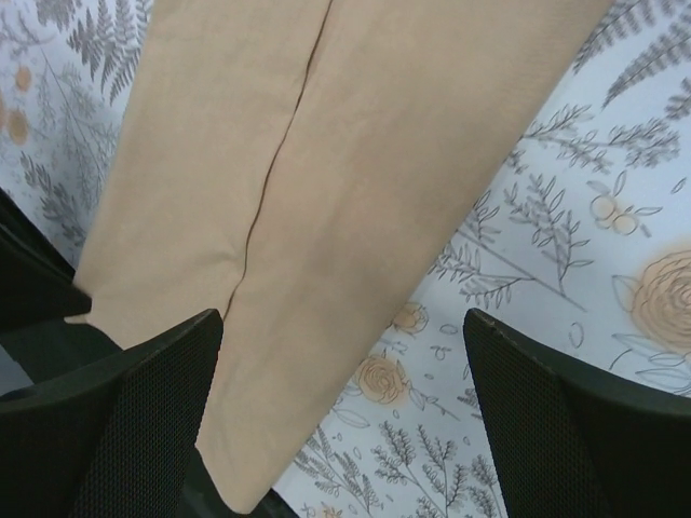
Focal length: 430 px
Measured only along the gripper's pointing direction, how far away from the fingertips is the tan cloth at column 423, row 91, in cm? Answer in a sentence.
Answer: The axial distance from the jaws to the tan cloth at column 423, row 91 is 10.5 cm.
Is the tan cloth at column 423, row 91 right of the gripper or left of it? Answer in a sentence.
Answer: Relative to the gripper, the tan cloth at column 423, row 91 is on the right.
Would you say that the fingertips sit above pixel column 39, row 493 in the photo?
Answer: Yes.
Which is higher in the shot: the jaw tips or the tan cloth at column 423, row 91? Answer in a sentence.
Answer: In the shot, the tan cloth at column 423, row 91 appears higher than the jaw tips.
